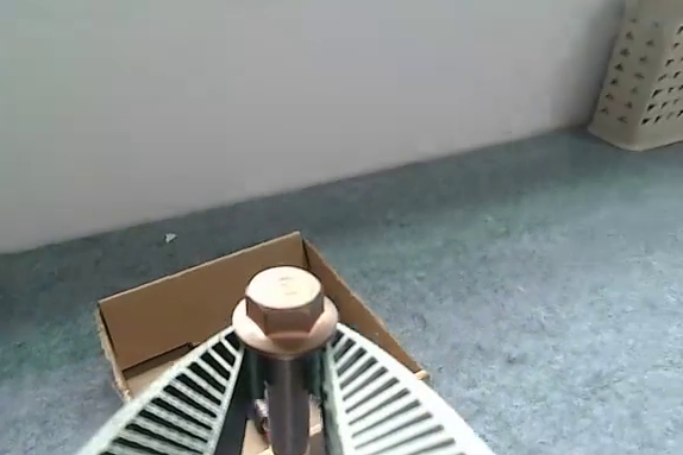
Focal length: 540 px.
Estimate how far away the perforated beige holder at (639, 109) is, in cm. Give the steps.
True size ≈ 14.3 cm
Opposite edges: (635, 11), (635, 150)
Size in pixels = 150 - 11 = 139 px
Depth = focal length · true size / size in pixels = 540 · 14.3 / 139 = 55.6 cm
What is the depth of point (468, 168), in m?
0.57
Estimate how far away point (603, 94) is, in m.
0.60
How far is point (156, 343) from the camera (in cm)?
36.8
